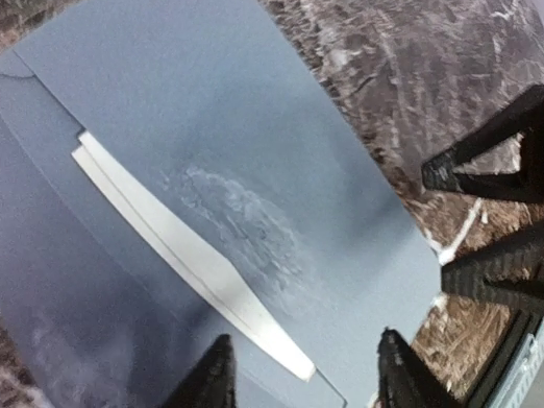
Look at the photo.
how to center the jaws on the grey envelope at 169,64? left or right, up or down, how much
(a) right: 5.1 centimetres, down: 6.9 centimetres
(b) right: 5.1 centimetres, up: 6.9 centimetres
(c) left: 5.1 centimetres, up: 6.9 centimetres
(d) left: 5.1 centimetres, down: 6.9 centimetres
(c)
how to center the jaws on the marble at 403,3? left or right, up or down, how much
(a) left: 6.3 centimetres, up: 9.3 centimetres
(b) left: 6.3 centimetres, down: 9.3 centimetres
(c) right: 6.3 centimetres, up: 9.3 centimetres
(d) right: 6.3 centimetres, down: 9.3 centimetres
(c)
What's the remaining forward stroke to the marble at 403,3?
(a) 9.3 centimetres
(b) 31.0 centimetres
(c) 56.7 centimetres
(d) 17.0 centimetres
(d)
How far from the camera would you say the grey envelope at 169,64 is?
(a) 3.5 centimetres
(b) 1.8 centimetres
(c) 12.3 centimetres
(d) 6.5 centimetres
(c)
